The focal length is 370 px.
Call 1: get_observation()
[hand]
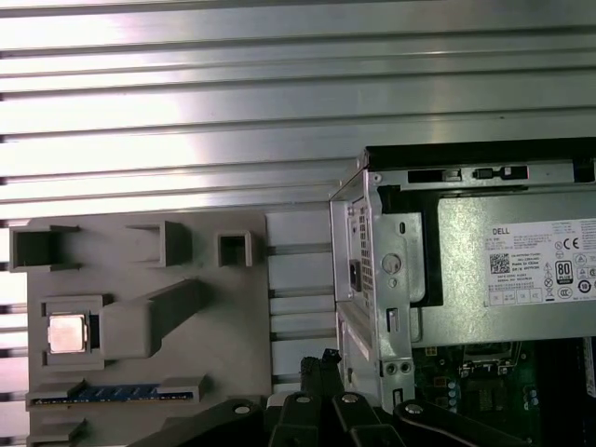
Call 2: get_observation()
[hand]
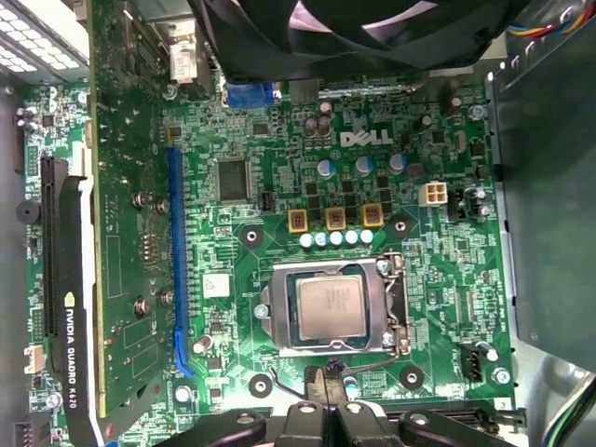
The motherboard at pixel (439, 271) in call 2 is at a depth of 0.184 meters.
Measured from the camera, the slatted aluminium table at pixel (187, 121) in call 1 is 0.349 meters away.
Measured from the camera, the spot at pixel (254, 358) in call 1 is 0.338 meters away.
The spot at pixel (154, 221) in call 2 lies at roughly 0.157 meters from the camera.
